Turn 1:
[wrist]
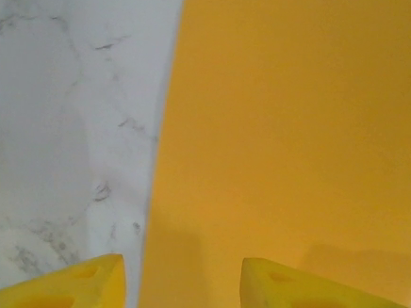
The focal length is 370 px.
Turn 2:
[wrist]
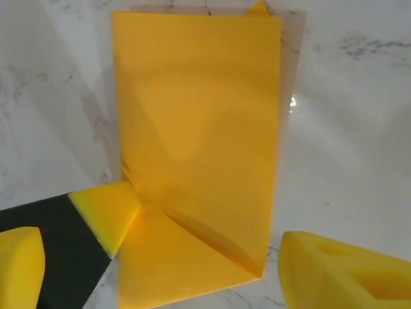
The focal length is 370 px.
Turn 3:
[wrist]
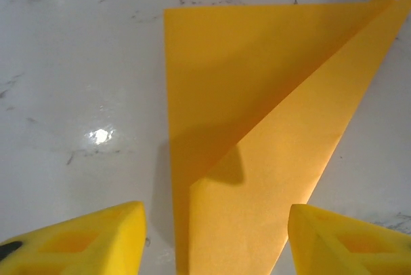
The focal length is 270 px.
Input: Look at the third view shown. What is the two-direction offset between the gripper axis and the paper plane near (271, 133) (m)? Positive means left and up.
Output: (-0.021, 0.020)
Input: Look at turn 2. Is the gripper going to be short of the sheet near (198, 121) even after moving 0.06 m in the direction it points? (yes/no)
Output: Yes.
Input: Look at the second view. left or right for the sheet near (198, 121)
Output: right
